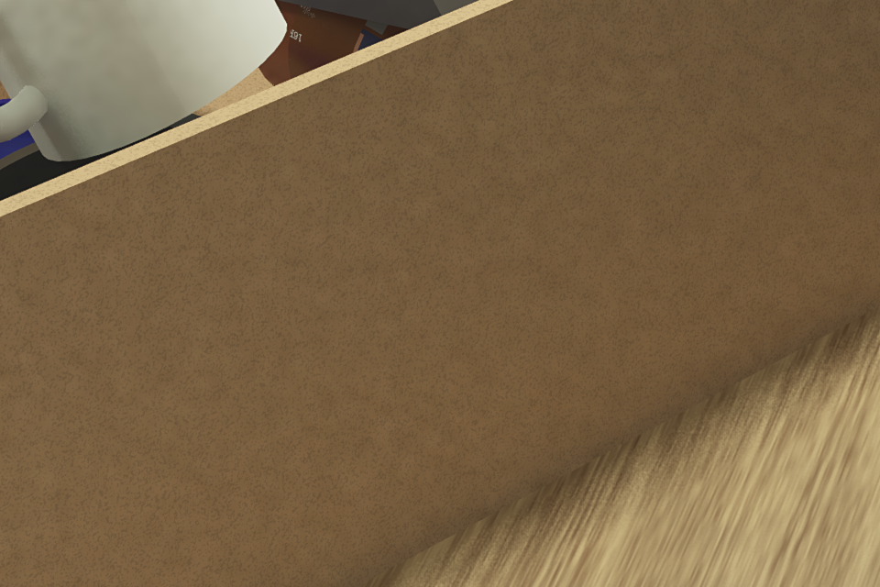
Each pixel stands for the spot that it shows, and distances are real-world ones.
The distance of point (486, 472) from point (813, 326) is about 14.6 centimetres.
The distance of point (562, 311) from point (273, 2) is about 12.8 centimetres.
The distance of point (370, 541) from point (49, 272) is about 17.1 centimetres.
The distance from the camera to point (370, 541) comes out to 102.1 centimetres.
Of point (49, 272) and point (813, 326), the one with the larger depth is point (813, 326).
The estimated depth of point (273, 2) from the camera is 105.4 centimetres.
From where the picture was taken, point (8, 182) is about 106.3 centimetres away.
